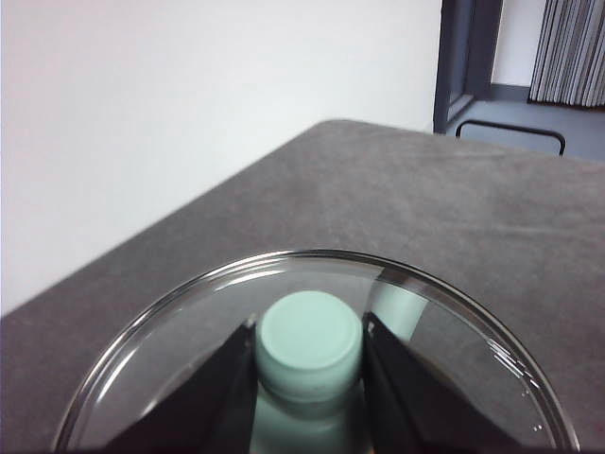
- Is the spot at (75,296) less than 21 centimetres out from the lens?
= no
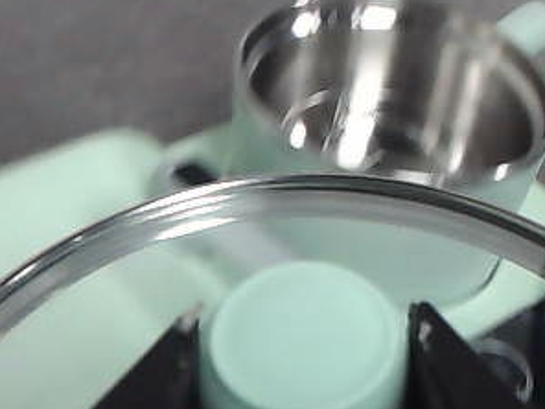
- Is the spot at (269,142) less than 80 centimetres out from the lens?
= yes
